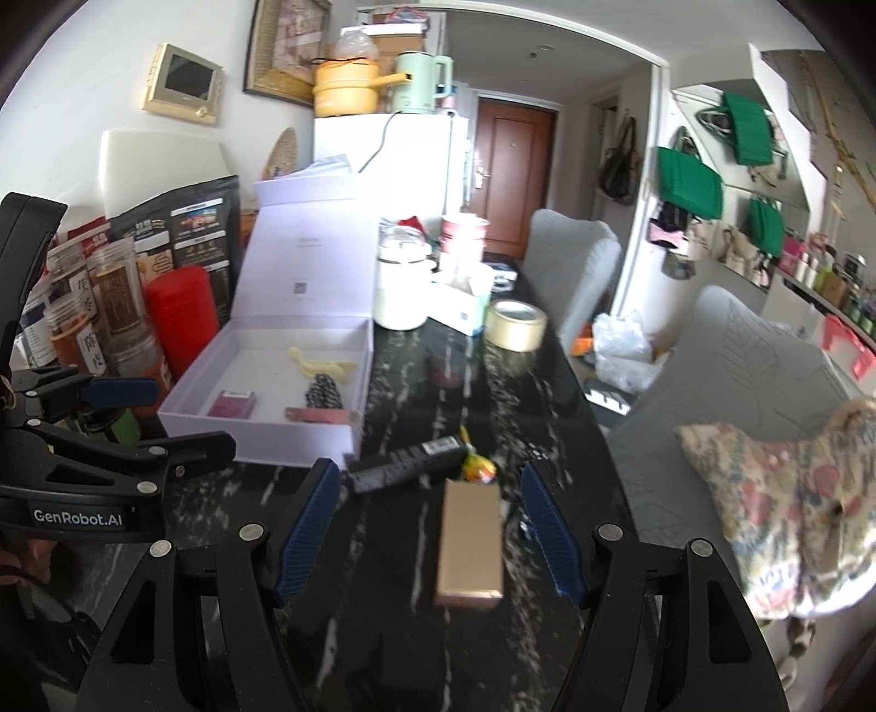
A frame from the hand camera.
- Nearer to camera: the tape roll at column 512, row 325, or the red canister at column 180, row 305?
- The red canister is closest.
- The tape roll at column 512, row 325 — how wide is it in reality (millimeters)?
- 100 millimeters or so.
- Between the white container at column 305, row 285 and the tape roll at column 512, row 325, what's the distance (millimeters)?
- Best guess: 324 millimeters.
